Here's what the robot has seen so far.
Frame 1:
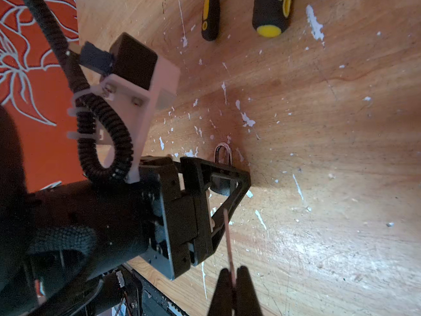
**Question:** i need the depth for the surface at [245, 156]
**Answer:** about 0.212 metres

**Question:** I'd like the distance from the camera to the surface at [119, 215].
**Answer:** about 0.136 metres

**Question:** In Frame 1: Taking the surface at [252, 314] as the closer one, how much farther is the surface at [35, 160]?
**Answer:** about 0.627 metres

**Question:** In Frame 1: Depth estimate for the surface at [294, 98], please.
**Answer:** about 0.167 metres

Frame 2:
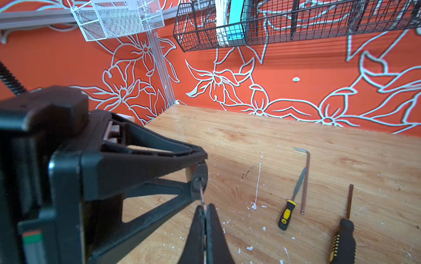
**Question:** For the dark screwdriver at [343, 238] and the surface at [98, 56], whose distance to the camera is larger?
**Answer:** the surface at [98, 56]

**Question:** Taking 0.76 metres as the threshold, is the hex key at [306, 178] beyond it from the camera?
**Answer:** no

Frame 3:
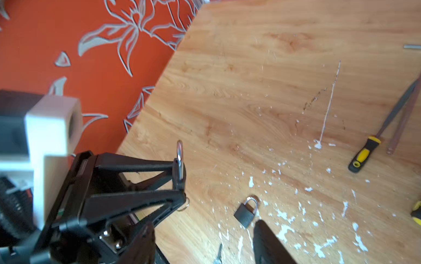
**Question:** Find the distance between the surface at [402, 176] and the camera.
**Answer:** about 0.275 metres

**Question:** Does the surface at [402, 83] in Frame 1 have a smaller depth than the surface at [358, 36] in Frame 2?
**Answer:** yes

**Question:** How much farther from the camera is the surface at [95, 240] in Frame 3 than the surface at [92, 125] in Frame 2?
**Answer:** 0.058 metres

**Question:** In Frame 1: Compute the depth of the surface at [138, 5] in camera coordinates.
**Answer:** about 0.379 metres

